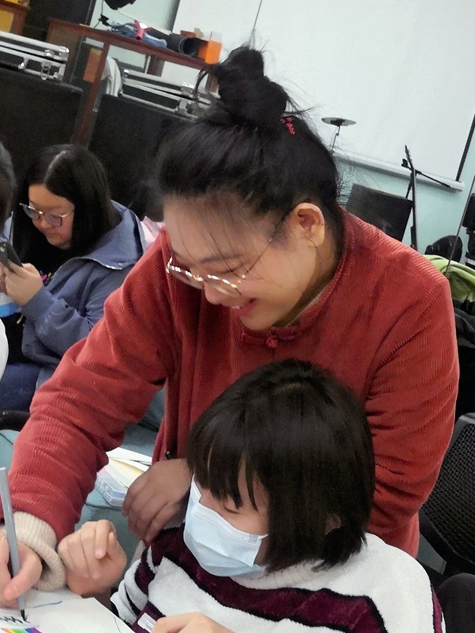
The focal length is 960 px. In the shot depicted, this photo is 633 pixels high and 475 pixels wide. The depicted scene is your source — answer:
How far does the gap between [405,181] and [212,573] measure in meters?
4.05

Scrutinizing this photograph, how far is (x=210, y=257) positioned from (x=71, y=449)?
1.10ft

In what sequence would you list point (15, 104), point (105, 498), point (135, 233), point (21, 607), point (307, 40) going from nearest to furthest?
point (21, 607) < point (105, 498) < point (135, 233) < point (15, 104) < point (307, 40)

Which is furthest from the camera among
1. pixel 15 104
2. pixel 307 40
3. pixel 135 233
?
pixel 307 40

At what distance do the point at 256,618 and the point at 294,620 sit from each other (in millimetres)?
48

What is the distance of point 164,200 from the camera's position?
1.18m

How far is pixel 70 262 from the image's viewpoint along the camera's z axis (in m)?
2.86

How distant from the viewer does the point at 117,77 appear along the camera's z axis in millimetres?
4269

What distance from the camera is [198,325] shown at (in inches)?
53.6

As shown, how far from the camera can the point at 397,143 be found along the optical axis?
5.03 metres

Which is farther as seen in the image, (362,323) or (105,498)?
(105,498)

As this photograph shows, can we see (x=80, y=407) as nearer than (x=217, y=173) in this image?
No

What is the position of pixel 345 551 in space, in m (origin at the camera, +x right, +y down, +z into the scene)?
(0.13, 0.28, 1.15)

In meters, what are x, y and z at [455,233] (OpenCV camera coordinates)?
(1.12, -0.43, 4.96)

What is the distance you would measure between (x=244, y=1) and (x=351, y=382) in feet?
12.6

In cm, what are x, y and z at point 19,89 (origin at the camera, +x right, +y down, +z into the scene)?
(-93, -96, 405)

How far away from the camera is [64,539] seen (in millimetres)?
1167

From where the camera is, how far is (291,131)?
119 centimetres

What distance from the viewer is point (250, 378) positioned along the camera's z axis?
1.22m

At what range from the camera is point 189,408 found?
140 cm

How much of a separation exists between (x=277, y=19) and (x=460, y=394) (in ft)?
8.42

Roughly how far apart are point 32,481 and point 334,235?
0.50 m
